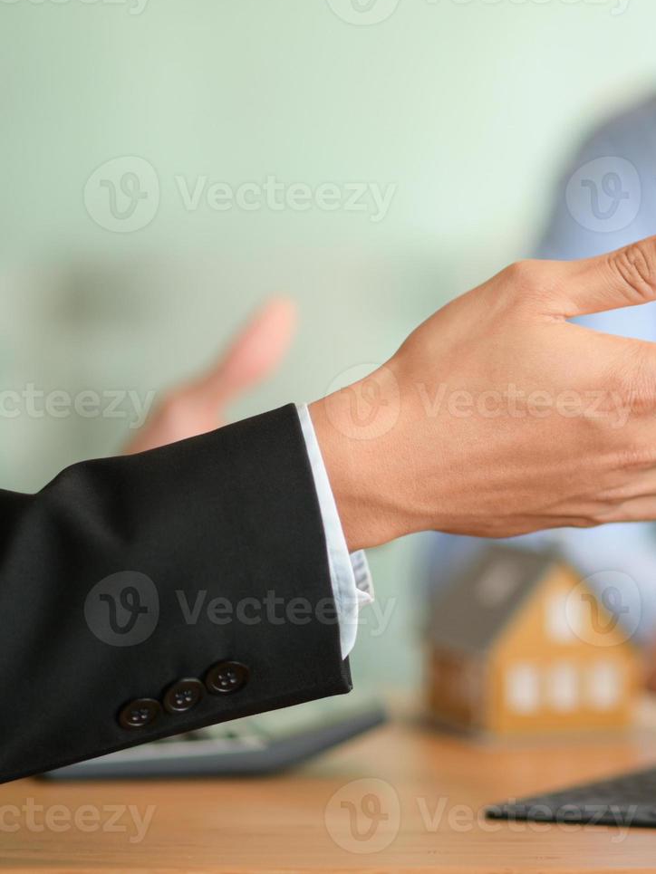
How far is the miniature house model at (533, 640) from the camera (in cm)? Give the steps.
Opposite edges: (425, 662), (643, 663)
Physical size ≈ 8.9 cm
Apparent size = √((643 - 425)² + (663 - 662)²) = 218 px
Focal length ≈ 3010 px
Distance = focal length · physical size / apparent size = 3010 · 8.9 / 218 = 122.9 cm
